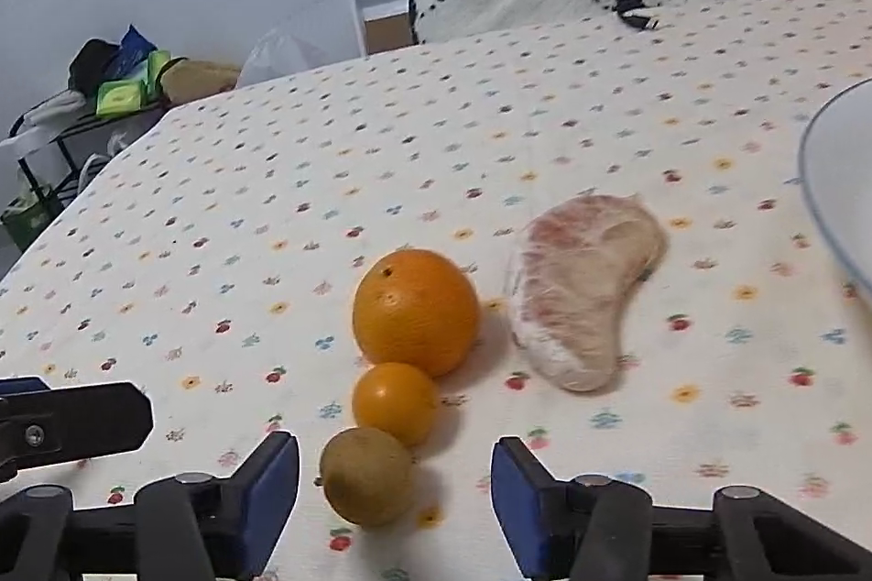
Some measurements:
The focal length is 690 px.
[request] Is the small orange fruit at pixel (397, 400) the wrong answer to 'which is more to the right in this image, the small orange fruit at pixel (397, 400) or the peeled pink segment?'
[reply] yes
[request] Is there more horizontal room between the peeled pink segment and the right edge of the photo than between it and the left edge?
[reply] no
